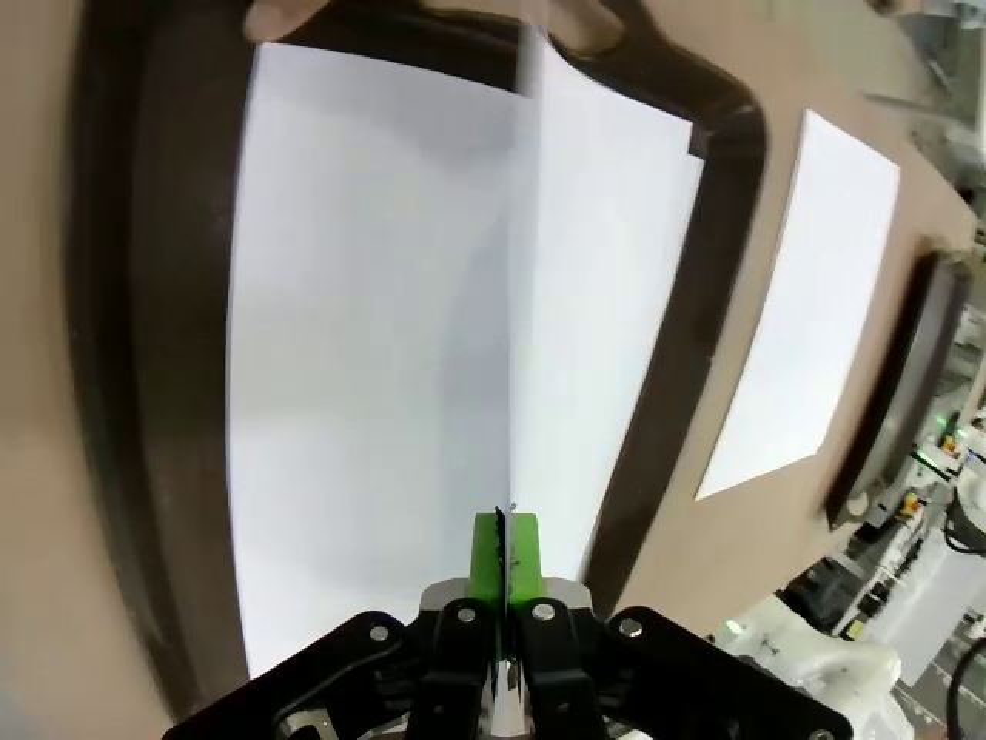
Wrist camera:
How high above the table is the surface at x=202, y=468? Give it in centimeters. Around 0.0 cm.
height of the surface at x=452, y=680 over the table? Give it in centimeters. Around 14.6 cm.
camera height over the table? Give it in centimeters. Around 18.8 cm.
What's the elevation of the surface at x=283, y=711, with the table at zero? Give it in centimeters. Around 13.8 cm.
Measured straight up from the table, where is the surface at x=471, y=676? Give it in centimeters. Around 14.6 cm.
